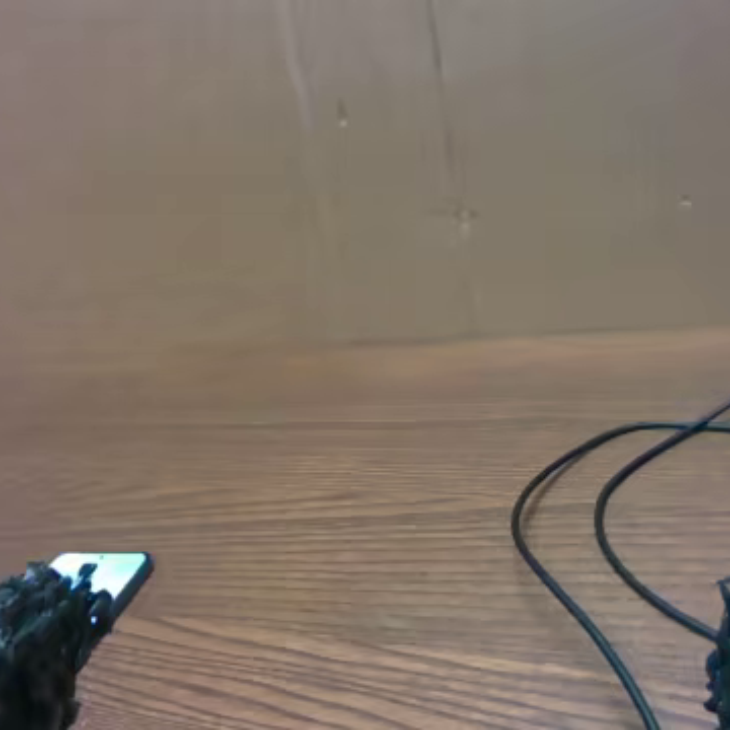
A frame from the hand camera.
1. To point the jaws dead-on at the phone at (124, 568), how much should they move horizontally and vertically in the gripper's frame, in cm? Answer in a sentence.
Shift 18.0 centimeters left and 21.6 centimeters down.
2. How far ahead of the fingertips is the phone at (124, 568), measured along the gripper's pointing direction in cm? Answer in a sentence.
That'd be 24.5 centimeters.
